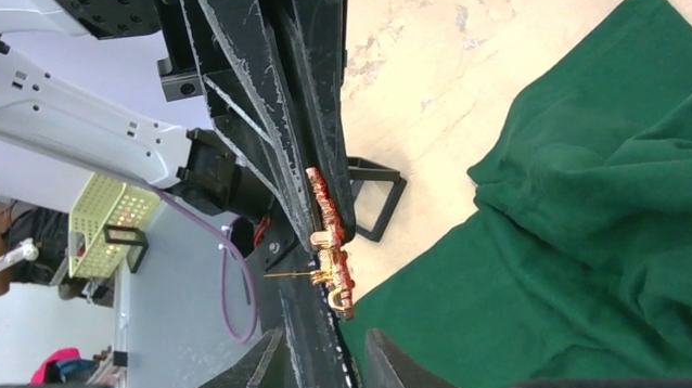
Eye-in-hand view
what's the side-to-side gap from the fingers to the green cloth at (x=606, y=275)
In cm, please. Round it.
Right 18 cm.
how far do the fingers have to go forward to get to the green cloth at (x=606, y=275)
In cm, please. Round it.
About 11 cm.
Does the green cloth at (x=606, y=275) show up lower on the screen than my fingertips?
No.
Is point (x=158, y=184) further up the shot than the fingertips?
Yes.
